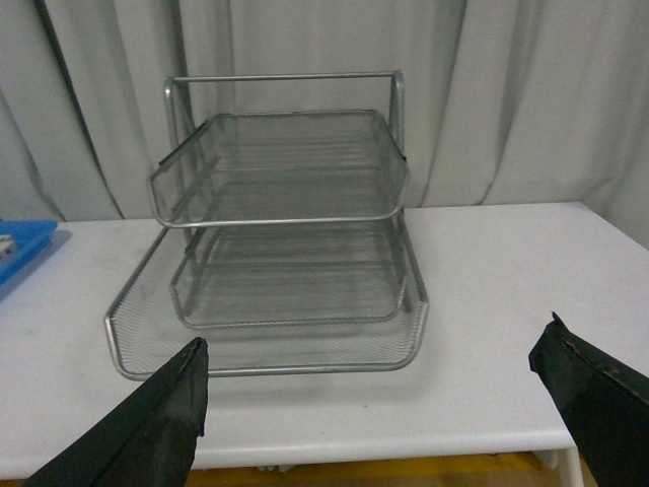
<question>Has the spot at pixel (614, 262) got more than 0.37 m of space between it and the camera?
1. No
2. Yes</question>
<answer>2</answer>
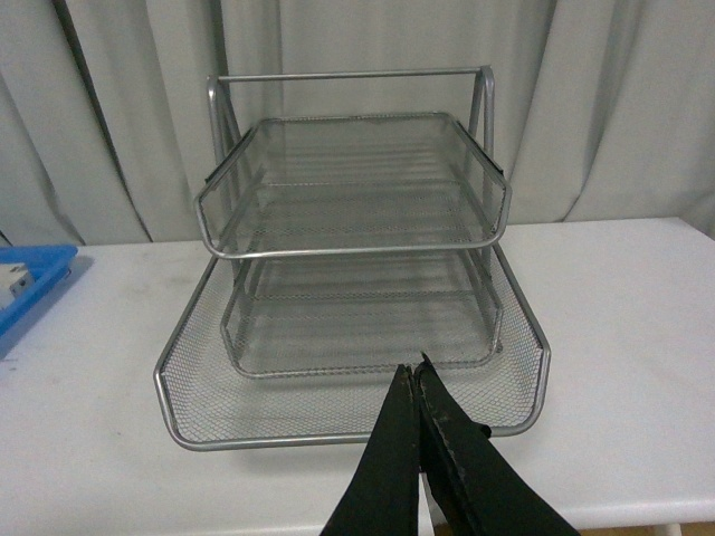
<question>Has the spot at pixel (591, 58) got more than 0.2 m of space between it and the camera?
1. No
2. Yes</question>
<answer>2</answer>
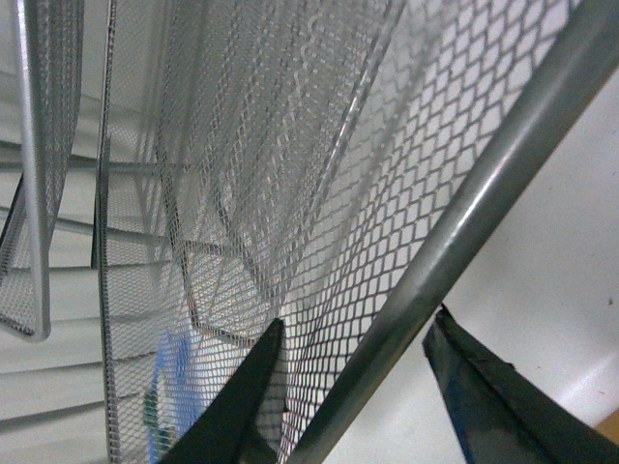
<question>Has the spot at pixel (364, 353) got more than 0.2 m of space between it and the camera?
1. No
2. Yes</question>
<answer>1</answer>
